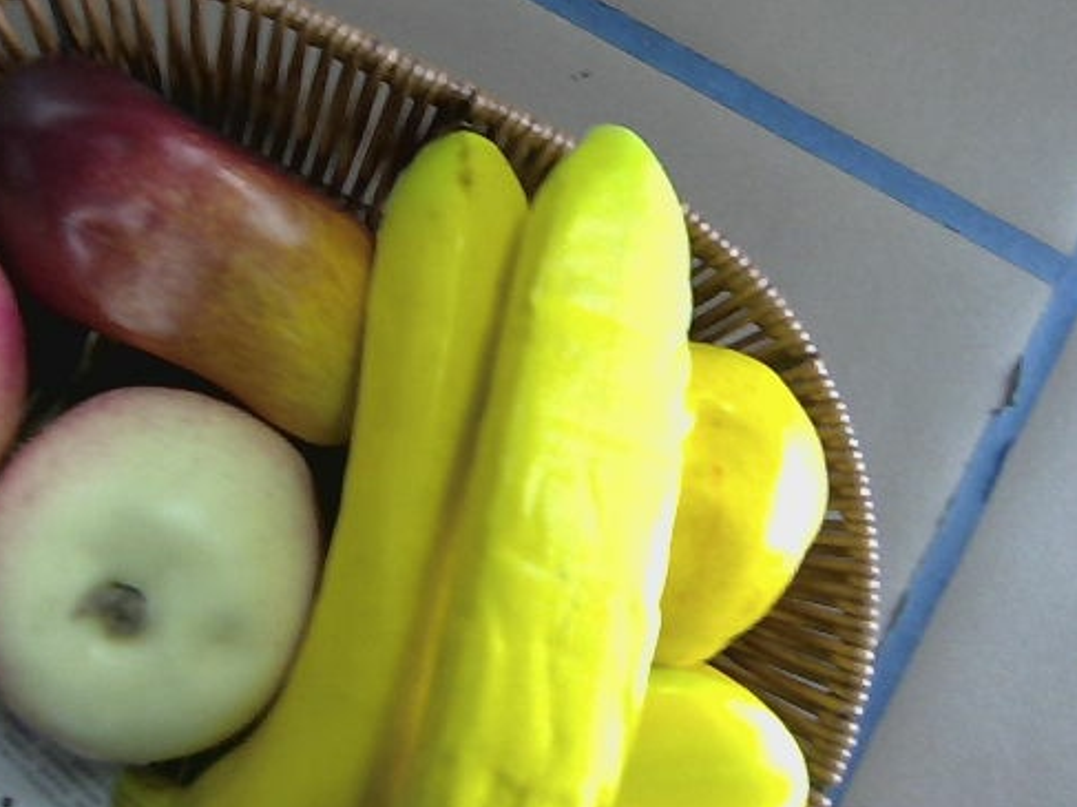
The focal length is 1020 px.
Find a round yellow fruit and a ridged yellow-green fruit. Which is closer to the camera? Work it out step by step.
Round yellow fruit: pixel (750, 514), depth ≈ 19.4 cm
Ridged yellow-green fruit: pixel (558, 551), depth ≈ 14.1 cm
Comparison: 14.1 < 19.4
Closer: ridged yellow-green fruit
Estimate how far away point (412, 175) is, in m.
0.193
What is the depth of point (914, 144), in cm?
29.7
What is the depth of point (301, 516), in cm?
17.9
